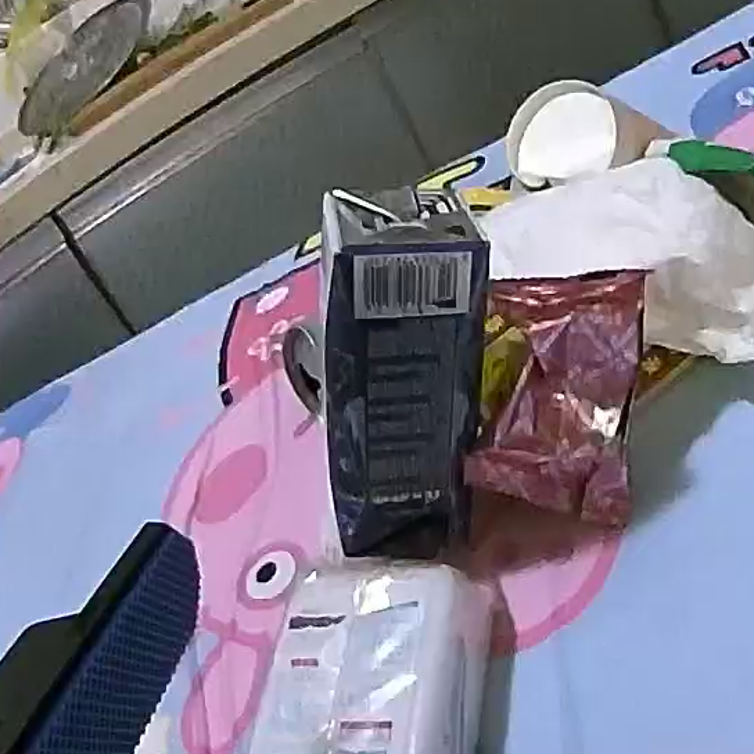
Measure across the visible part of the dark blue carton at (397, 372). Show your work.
Actual size ≈ 4.6 cm
Endpoints: (323, 372), (478, 374)
Size in pixels = √((478 − 323)² + (374 − 372)²) = 155 px
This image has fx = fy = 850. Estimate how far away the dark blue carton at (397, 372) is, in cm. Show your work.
Distance from the camera = focal length × actual size / size in pixels = 850 × 4.6 / 155 = 25.2 cm
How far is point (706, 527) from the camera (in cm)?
25.9
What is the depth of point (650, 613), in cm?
24.3
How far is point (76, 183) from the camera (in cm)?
79.6
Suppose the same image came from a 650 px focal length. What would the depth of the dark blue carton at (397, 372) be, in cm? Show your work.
Distance from the camera = focal length × actual size / size in pixels = 650 × 4.6 / 155 = 19.3 cm
